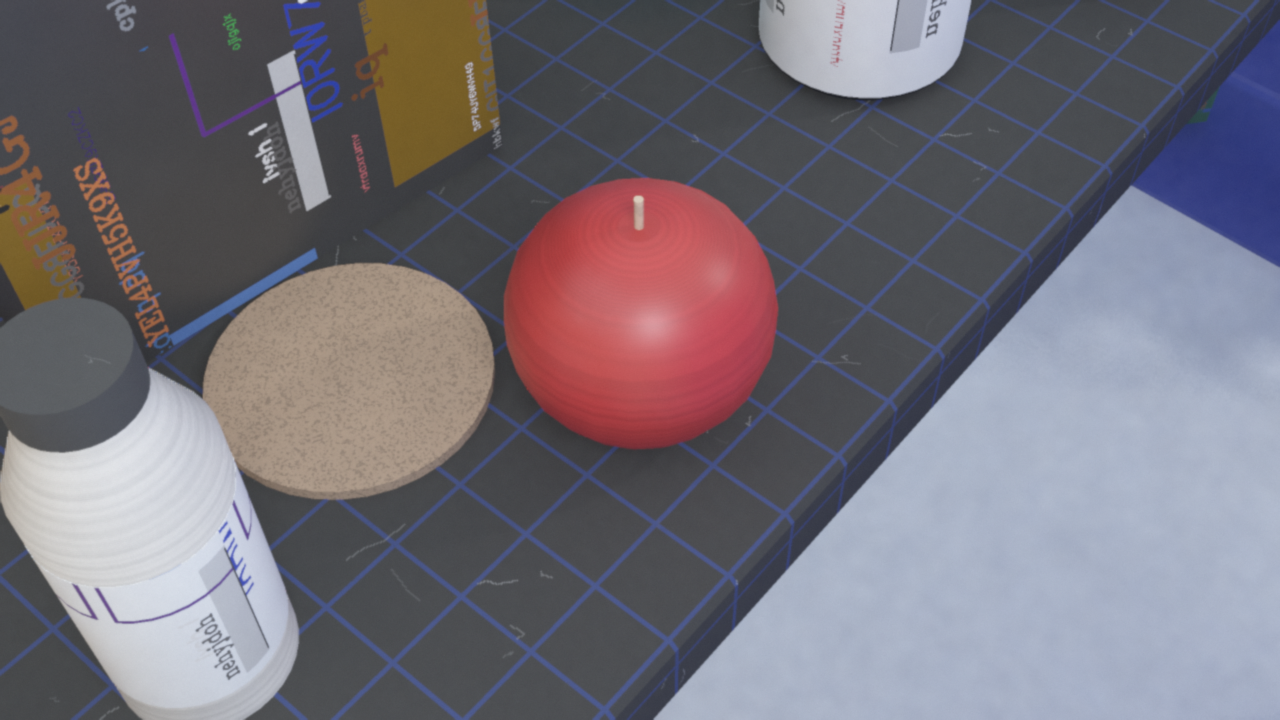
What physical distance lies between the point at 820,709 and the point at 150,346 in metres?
0.988

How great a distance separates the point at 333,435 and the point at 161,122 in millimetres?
100

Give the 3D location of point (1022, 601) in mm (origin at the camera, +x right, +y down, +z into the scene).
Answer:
(360, 227, 1402)

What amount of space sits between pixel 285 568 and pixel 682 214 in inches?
5.78

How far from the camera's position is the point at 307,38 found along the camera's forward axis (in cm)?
42.5

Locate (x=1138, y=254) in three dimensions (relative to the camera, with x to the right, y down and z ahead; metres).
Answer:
(0.560, -0.118, 1.672)

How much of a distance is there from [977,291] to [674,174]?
10.9 centimetres

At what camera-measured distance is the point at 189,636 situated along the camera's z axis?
347mm

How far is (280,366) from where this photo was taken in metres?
0.452

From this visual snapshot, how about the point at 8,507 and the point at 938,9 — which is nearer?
the point at 8,507

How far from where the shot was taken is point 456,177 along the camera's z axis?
19.95 inches

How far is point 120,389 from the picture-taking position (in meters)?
0.297

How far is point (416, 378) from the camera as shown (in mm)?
448

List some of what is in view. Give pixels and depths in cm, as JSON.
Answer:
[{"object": "bottle", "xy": [139, 518], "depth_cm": 31.3}]

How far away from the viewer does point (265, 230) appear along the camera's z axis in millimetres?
459

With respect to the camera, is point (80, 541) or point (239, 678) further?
point (239, 678)

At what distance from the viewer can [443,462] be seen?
0.434 m

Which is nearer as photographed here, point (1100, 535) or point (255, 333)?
point (255, 333)
